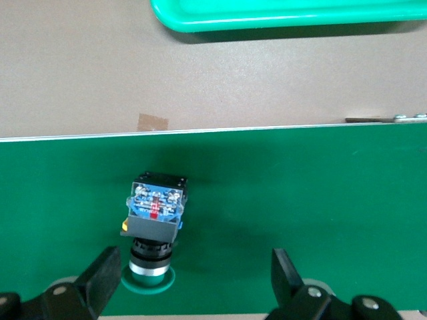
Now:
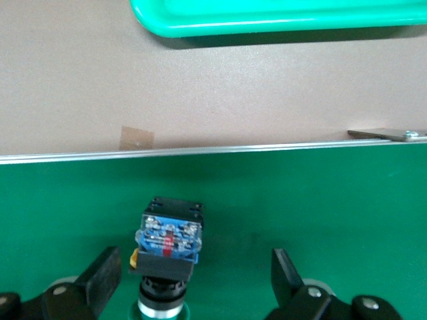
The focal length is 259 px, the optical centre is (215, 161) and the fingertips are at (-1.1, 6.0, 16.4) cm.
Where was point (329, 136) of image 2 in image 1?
[328, 121]
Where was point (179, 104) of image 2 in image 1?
[192, 93]
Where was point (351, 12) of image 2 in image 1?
[348, 9]
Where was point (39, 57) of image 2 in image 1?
[66, 51]
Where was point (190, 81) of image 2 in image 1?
[202, 73]
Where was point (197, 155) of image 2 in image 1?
[198, 133]
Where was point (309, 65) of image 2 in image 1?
[310, 58]
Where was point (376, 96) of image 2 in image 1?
[372, 86]
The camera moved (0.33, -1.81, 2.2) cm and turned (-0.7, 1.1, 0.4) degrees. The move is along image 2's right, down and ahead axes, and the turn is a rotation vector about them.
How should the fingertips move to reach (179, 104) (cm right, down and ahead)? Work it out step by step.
Match in image 1: (192, 93)
Lens distortion: small
Corrected for the turn = (192, 93) rotated by (0.7, -1.1, -0.4) degrees = (186, 90)
Parallax in y = 90 - 104 = -14 px
Pixels from centre = 90 - 161 = -71 px
Depth = (focal length * move down - pixels from centre * move ahead) / parallax = (259 * (-1.81) - (-71) * 2.2) / (-14) = (-468.79 - (-156.2)) / (-14) = -312.59 / (-14) = 22.3 cm
Right of the camera = (x - centre x) * depth / focal length = (179 - 215) * 22.3 / 259 = -3.1 cm
Down from the camera = (y - centre y) * depth / focal length = (104 - 161) * 22.3 / 259 = -4.9 cm
From the fingertips = (right, down, depth) - fingertips = (-3.1, -4.9, 22.3) - (-1.1, 6.0, 16.4) = (-2.0, -10.9, 5.9) cm
Between the fingers? no
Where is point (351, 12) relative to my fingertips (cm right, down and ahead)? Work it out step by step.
Match in image 1: (348, 9)
Lens distortion: small
Corrected for the turn = (348, 9) rotated by (0.7, -1.1, -0.4) degrees = (342, 5)
Parallax in x = 342 - 351 = -9 px, too small to triangulate
Depth: about 19.1 cm
Right of the camera: about 10.2 cm
Down from the camera: about -11.1 cm
From the fingertips = (right, down, depth) - fingertips = (10.2, -11.1, 19.1) - (-1.1, 6.0, 16.4) = (11.3, -17.1, 2.7) cm
Between the fingers? no
